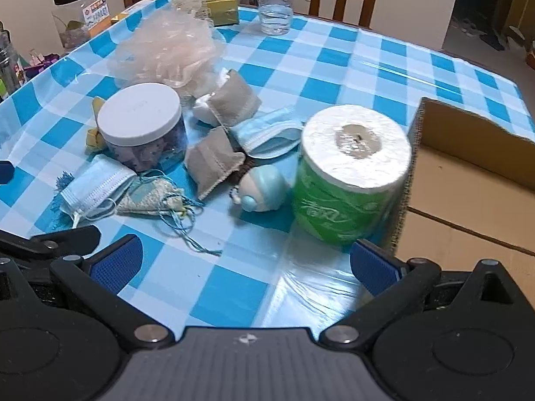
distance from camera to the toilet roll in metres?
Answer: 0.256
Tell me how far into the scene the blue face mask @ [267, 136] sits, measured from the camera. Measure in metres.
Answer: 0.366
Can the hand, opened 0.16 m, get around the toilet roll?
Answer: Yep
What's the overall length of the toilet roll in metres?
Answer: 0.134
